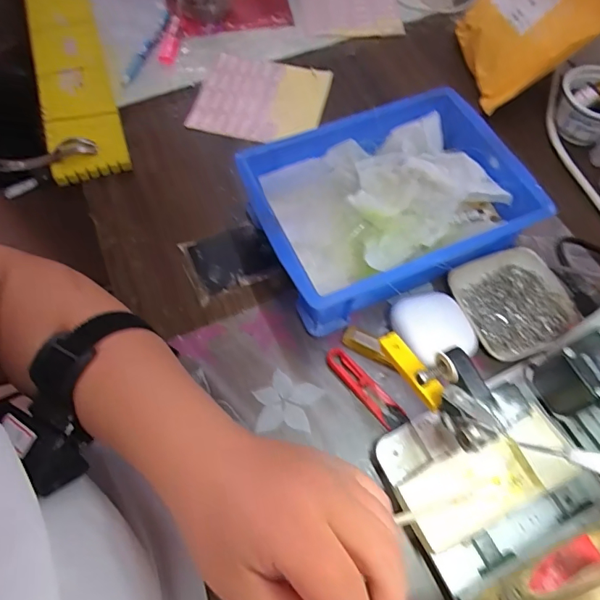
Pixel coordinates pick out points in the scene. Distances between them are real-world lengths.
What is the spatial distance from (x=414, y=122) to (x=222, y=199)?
0.224m

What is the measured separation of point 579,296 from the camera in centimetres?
39.7

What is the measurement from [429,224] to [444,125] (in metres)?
0.129

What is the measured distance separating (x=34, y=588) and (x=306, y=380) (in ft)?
0.792

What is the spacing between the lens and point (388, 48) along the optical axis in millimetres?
618

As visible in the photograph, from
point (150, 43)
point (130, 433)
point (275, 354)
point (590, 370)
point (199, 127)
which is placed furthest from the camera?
point (150, 43)

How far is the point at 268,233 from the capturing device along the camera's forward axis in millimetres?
394

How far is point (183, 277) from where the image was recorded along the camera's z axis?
1.530ft

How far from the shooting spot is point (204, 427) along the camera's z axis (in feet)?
0.886

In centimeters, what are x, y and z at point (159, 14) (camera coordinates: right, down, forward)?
(-21.8, -44.5, 72.2)

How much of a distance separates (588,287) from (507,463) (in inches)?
6.36

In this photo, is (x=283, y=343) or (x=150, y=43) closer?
(x=283, y=343)

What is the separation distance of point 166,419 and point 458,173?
35.4 cm

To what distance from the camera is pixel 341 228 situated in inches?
17.67

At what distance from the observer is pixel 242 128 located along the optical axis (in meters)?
0.563

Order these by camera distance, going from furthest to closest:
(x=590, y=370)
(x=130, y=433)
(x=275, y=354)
(x=275, y=354) > (x=590, y=370) > (x=130, y=433)

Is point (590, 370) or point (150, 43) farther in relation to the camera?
point (150, 43)

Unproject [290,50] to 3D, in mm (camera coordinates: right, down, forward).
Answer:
(-13, -349, 649)

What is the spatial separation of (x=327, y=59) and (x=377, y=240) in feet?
1.062

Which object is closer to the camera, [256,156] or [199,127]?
[256,156]

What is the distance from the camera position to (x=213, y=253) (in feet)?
1.510

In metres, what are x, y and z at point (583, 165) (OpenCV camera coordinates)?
(0.335, -0.159, 0.548)

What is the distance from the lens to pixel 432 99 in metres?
0.477
